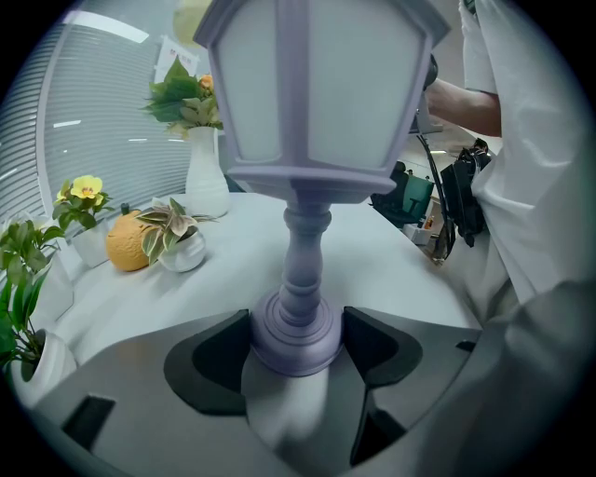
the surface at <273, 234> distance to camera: 0.243 metres
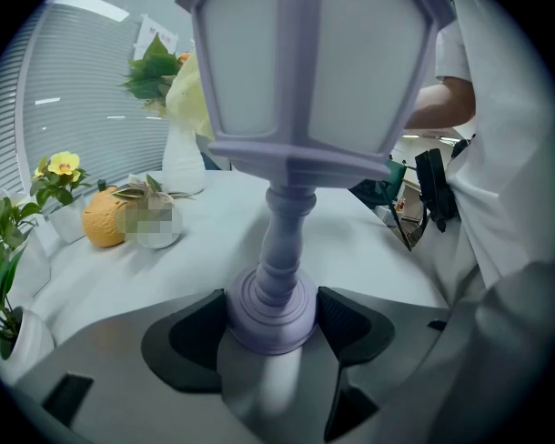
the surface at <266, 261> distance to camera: 0.062 metres
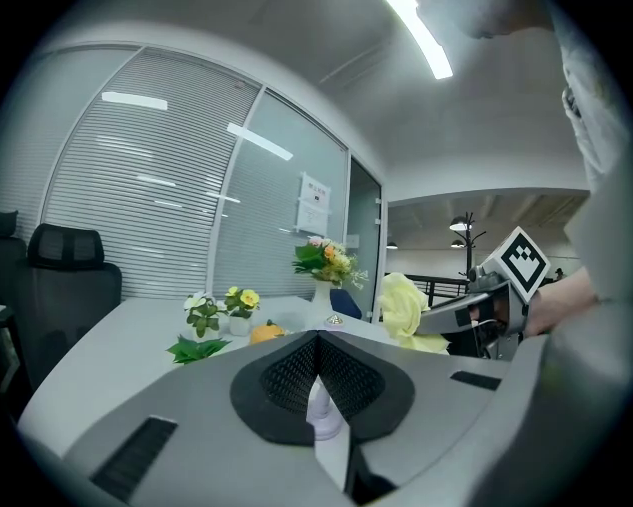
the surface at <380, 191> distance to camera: 2.279 metres
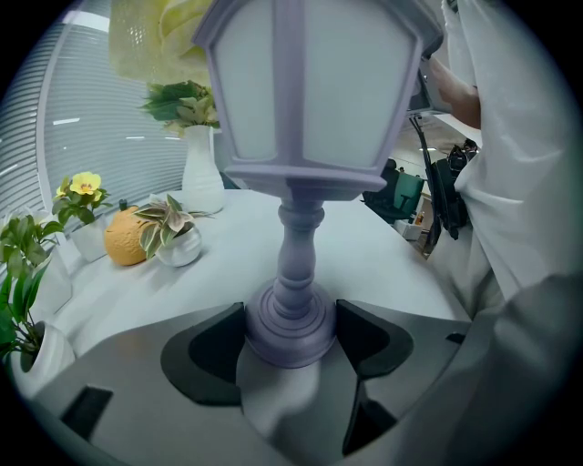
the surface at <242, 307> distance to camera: 0.089 metres
